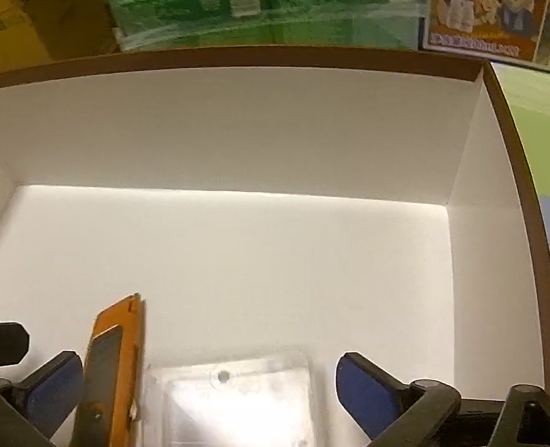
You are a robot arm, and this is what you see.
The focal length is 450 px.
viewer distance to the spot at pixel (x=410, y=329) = 9.7 inches
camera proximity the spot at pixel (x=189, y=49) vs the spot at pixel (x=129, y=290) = the spot at pixel (x=189, y=49)
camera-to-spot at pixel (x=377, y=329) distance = 9.8 inches
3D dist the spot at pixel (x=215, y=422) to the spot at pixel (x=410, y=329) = 4.7 inches
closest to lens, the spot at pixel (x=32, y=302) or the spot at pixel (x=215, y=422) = the spot at pixel (x=215, y=422)
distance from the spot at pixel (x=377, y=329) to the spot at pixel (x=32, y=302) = 8.8 inches
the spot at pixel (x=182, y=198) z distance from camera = 12.5 inches
